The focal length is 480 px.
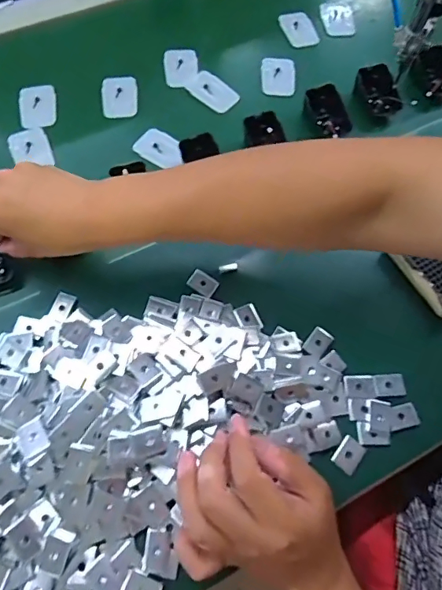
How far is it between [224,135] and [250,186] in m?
0.285

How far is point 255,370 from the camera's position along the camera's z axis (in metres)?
0.465

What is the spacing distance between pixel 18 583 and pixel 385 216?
39.5 cm

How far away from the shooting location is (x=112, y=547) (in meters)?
0.424

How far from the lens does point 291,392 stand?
18.25 inches

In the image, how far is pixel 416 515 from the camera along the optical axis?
0.543m

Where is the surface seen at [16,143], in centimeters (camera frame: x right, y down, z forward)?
(-25.7, -19.6, 55.9)

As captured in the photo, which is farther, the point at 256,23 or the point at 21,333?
the point at 256,23

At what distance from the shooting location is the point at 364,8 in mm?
658

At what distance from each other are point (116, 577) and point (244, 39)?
0.662 meters

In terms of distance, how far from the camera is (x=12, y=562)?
0.404 m

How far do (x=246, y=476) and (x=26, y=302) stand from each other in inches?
11.70

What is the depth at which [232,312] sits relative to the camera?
0.494 metres

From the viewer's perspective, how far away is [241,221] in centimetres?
36.7

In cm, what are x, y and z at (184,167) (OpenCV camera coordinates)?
(-3.1, -10.7, 37.0)

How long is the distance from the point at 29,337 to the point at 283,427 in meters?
0.252

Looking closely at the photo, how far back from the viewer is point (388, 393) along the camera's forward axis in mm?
485

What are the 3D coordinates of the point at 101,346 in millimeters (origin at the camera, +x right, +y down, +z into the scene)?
(-110, 39, 438)

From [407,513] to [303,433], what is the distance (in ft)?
0.579
